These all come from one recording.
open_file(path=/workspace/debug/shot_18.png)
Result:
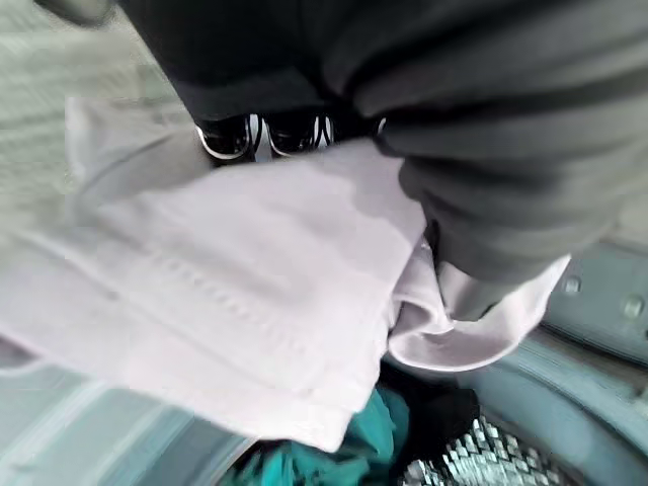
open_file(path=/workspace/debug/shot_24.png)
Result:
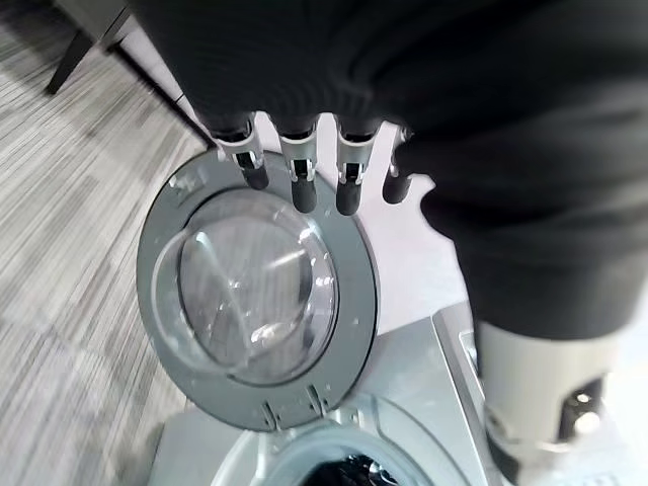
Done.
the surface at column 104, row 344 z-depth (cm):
70
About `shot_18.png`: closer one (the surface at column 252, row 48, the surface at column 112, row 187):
surface at column 252, row 48
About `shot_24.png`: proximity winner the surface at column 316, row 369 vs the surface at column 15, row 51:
surface at column 316, row 369
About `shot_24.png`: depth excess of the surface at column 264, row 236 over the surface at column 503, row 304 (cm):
37
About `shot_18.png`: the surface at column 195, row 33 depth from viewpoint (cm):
6
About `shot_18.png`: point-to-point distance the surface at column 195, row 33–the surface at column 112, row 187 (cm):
9
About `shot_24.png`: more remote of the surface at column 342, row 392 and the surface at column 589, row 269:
surface at column 342, row 392
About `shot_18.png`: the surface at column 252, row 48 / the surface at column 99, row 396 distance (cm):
27
